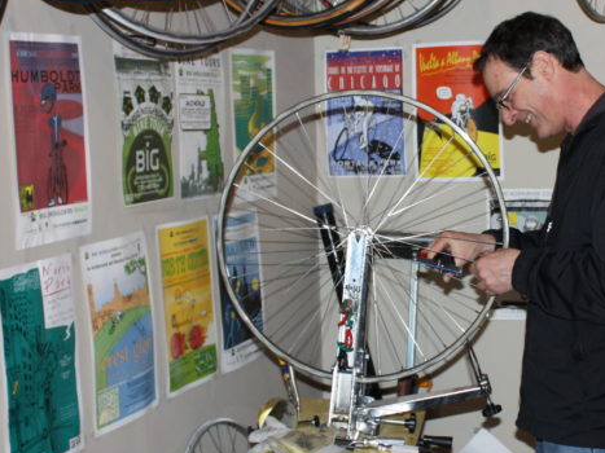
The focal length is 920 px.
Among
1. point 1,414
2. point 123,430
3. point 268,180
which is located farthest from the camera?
point 268,180

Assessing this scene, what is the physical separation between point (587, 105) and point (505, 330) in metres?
1.24

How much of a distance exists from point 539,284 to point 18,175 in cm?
109

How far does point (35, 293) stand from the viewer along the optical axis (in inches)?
79.5

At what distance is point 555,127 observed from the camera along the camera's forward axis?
2.09m

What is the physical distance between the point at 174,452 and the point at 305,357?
0.75 m

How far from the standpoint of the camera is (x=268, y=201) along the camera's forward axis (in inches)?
116

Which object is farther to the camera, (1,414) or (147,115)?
(147,115)

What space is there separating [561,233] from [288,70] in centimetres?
138

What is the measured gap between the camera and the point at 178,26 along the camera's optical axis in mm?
2537

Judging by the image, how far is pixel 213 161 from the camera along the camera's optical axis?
268 centimetres

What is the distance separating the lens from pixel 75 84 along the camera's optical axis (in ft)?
7.04

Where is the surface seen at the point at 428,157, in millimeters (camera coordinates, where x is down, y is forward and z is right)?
(-237, 3119, 429)

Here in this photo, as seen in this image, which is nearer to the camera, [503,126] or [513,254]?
[513,254]

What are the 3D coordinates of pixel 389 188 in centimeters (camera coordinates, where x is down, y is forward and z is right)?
(-13, 319, 30)

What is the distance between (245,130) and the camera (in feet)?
9.33

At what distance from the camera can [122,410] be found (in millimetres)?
2305

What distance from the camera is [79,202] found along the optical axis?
2154 millimetres

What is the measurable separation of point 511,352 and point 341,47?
1204mm

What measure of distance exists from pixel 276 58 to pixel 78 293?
1.17 m

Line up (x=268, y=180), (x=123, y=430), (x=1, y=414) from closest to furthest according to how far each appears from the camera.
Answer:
(x=1, y=414) < (x=123, y=430) < (x=268, y=180)

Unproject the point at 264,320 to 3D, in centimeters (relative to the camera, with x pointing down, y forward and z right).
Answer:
(29, 291, -11)

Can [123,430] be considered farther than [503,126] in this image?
No
